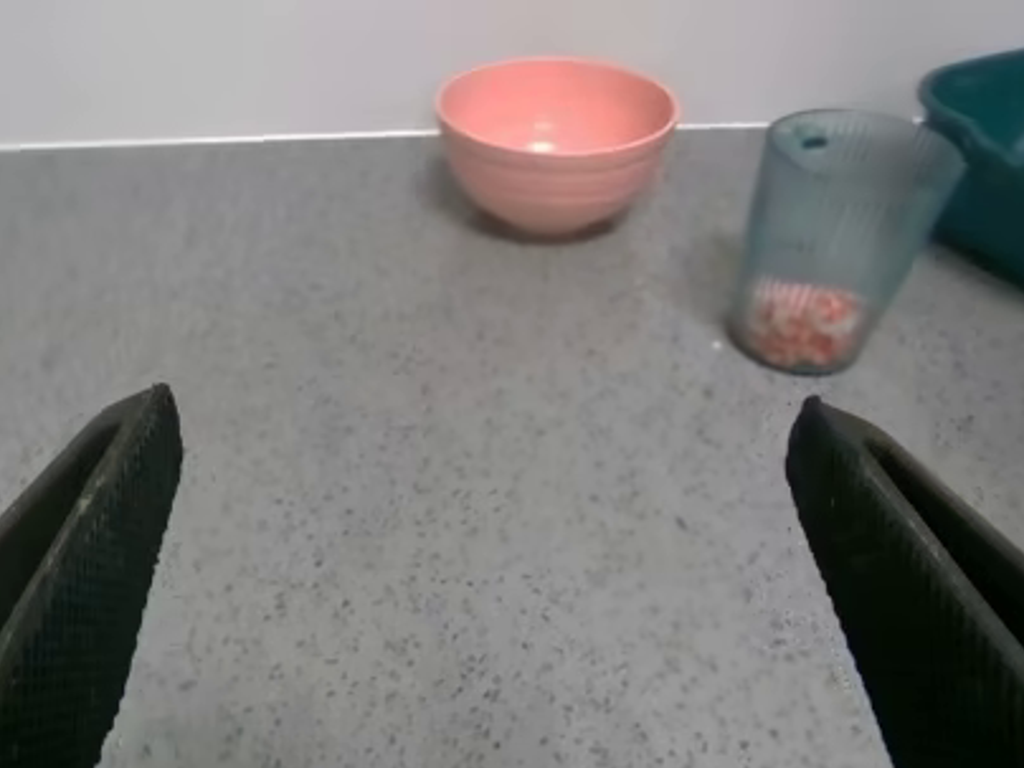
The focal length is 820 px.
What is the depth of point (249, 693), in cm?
30.3
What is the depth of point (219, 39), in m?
0.599
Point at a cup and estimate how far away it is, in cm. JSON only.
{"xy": [832, 239], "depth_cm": 36.6}
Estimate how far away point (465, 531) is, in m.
0.356
